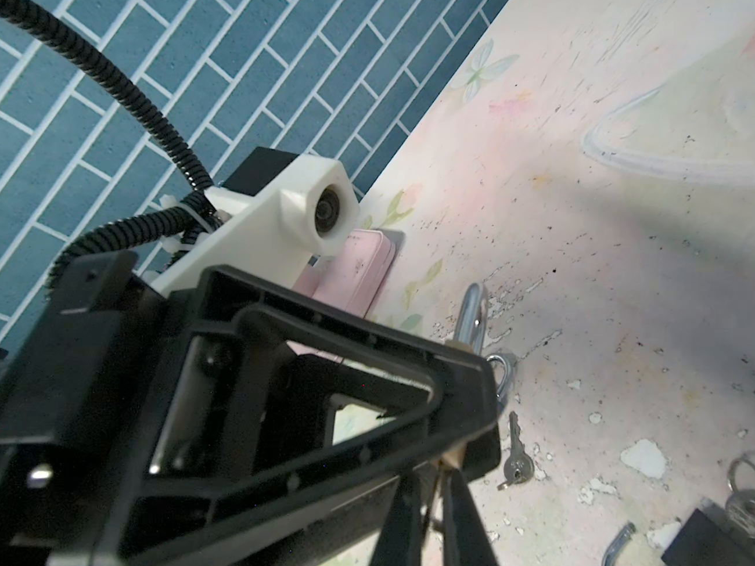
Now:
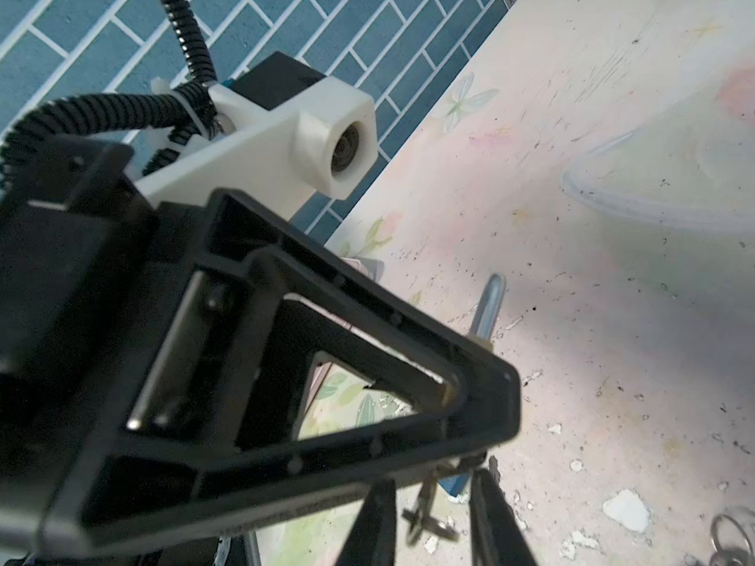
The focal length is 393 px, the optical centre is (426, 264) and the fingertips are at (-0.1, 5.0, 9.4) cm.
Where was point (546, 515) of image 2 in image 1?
[565, 464]
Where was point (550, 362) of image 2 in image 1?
[570, 321]
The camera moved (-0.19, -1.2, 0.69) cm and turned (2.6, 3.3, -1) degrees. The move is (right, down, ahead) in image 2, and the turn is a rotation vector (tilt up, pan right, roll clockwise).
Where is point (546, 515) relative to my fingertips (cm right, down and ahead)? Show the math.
Same point in image 1: (565, 464)
Lens distortion: small, but non-square pixels can throw off triangulation
Depth ≈ 23.0 cm
Right of the camera ≈ 7.0 cm
Down from the camera ≈ 13.7 cm
Offset = (right, down, depth) - fingertips = (7.0, 13.7, 23.0) - (-0.1, 5.0, 9.4) = (7.1, 8.7, 13.6) cm
Between the fingers? no
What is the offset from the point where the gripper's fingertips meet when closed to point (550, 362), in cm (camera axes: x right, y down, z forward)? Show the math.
Same point in image 1: (570, 321)
Lens distortion: small, but non-square pixels can throw off triangulation
Depth ≈ 27.6 cm
Right of the camera ≈ 8.7 cm
Down from the camera ≈ 6.4 cm
Offset = (right, down, depth) - fingertips = (8.7, 6.4, 27.6) - (-0.1, 5.0, 9.4) = (8.8, 1.4, 18.2) cm
Between the fingers? no
